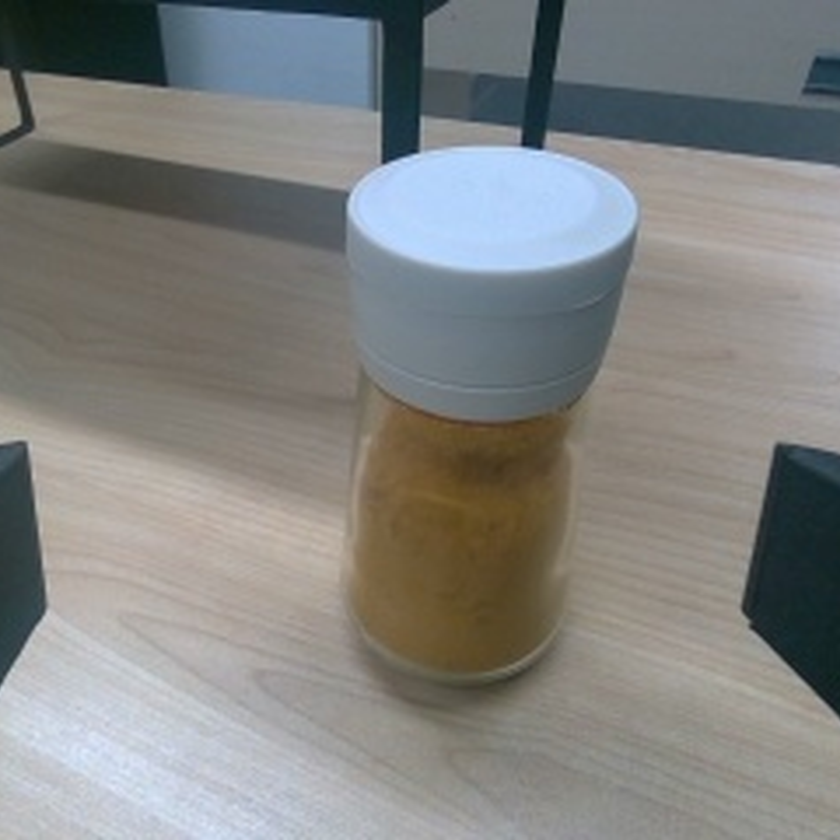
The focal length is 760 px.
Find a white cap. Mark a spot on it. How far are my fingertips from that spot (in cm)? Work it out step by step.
Where the fingertips would meet: at (384, 479), depth ≈ 11.2 cm
White cap: at (488, 229), depth ≈ 16.9 cm
Ahead = object depth - fingertip depth = 16.9 - 11.2 = 5.7 cm
Right of the fingertips ≈ 2.8 cm
Down from the fingertips ≈ -5.1 cm
Straight-line distance = √(ahead² + right² + down²) = √(5.7² + 2.8² + (-5.1)²) = 8.1 cm
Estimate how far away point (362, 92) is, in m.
1.76
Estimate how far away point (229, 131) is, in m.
0.69
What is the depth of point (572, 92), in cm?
172.6
